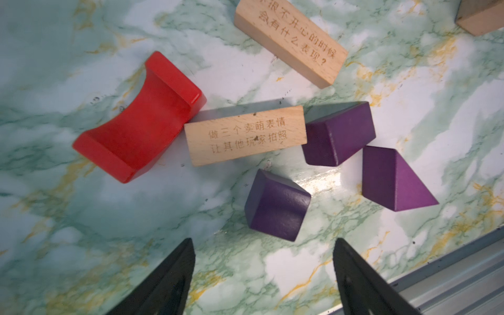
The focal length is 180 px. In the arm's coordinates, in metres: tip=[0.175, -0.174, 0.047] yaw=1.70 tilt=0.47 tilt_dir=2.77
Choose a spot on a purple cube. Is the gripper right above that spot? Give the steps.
Purple cube: at (274, 204)
Going straight down, the gripper lands at: (254, 232)
Offset right in the picture ~ 0.013 m
Offset up in the picture ~ 0.016 m
Picture right, in the arm's axes = (cos(yaw), sin(yaw)) = (cos(1.70), sin(1.70)) = (-0.129, 0.992)
Picture up, in the arm's axes = (-sin(yaw), cos(yaw)) = (-0.992, -0.129)
Move = offset right * picture right + offset up * picture up = 0.013 * (-0.129, 0.992) + 0.016 * (-0.992, -0.129) = (-0.018, 0.011) m
Target = tip + move = (0.175, -0.174) + (-0.018, 0.011) = (0.157, -0.163) m
Distance to move = sqrt((-0.018)**2 + 0.011**2) = 0.021 m
Lined up (within 0.02 m)? 0.021 >= 0.02, so no
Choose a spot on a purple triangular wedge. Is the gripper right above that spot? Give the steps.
Purple triangular wedge: at (395, 180)
Going straight down, the gripper lands at: (254, 232)
Offset right in the picture ~ 0.098 m
Offset up in the picture ~ 0.027 m
Picture right, in the arm's axes = (cos(yaw), sin(yaw)) = (cos(1.70), sin(1.70)) = (-0.129, 0.992)
Picture up, in the arm's axes = (-sin(yaw), cos(yaw)) = (-0.992, -0.129)
Move = offset right * picture right + offset up * picture up = 0.098 * (-0.129, 0.992) + 0.027 * (-0.992, -0.129) = (-0.039, 0.094) m
Target = tip + move = (0.175, -0.174) + (-0.039, 0.094) = (0.136, -0.080) m
Distance to move = sqrt((-0.039)**2 + 0.094**2) = 0.102 m
Lined up (within 0.02 m)? 0.102 >= 0.02, so no
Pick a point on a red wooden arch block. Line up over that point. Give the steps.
Red wooden arch block: at (139, 120)
Going straight down, the gripper lands at: (254, 232)
Offset right in the picture ~ -0.064 m
Offset up in the picture ~ 0.066 m
Picture right, in the arm's axes = (cos(yaw), sin(yaw)) = (cos(1.70), sin(1.70)) = (-0.129, 0.992)
Picture up, in the arm's axes = (-sin(yaw), cos(yaw)) = (-0.992, -0.129)
Move = offset right * picture right + offset up * picture up = -0.064 * (-0.129, 0.992) + 0.066 * (-0.992, -0.129) = (-0.057, -0.072) m
Target = tip + move = (0.175, -0.174) + (-0.057, -0.072) = (0.118, -0.246) m
Distance to move = sqrt((-0.057)**2 + (-0.072)**2) = 0.092 m
Lined up before the move (within 0.02 m)? 0.092 >= 0.02, so no
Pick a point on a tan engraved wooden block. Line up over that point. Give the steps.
Tan engraved wooden block: at (246, 134)
Going straight down, the gripper lands at: (254, 232)
Offset right in the picture ~ -0.004 m
Offset up in the picture ~ 0.058 m
Picture right, in the arm's axes = (cos(yaw), sin(yaw)) = (cos(1.70), sin(1.70)) = (-0.129, 0.992)
Picture up, in the arm's axes = (-sin(yaw), cos(yaw)) = (-0.992, -0.129)
Move = offset right * picture right + offset up * picture up = -0.004 * (-0.129, 0.992) + 0.058 * (-0.992, -0.129) = (-0.057, -0.011) m
Target = tip + move = (0.175, -0.174) + (-0.057, -0.011) = (0.118, -0.185) m
Distance to move = sqrt((-0.057)**2 + (-0.011)**2) = 0.058 m
Lined up before the move (within 0.02 m)? 0.058 >= 0.02, so no
